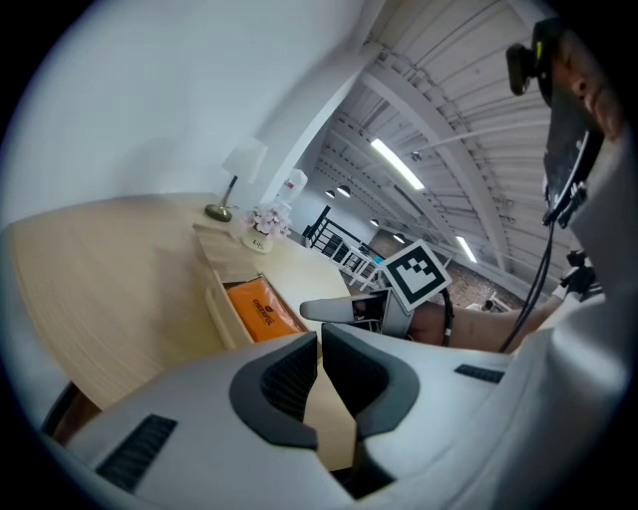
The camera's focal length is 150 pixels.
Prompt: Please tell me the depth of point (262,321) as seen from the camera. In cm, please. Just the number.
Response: 22

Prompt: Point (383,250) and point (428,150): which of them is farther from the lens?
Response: point (383,250)

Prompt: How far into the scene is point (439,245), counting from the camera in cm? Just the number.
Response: 421

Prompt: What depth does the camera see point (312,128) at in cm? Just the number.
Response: 114

